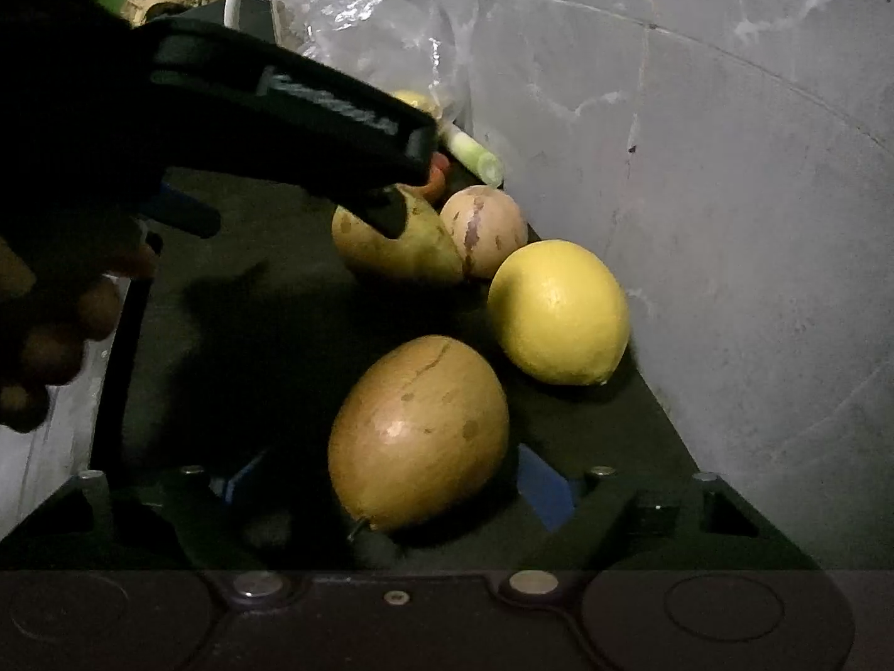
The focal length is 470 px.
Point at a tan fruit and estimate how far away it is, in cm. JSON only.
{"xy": [420, 433], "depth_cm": 13.3}
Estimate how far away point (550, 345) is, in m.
0.170
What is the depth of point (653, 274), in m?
0.183
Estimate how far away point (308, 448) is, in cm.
18.5
